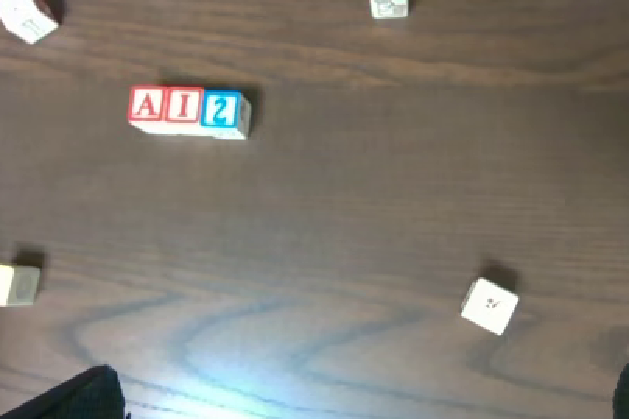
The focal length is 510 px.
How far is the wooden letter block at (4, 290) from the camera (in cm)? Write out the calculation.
True span ≈ 3.2 cm
Endpoints: (3, 306), (8, 264)
Span in the image = √((8 − 3)² + (306 − 264)²) = 42 px
Depth = focal length × true span ÷ span in the image = 510 × 3.2 ÷ 42 = 38.9 cm
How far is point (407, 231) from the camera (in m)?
0.394
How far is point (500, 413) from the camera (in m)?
0.370
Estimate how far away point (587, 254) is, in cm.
37.9
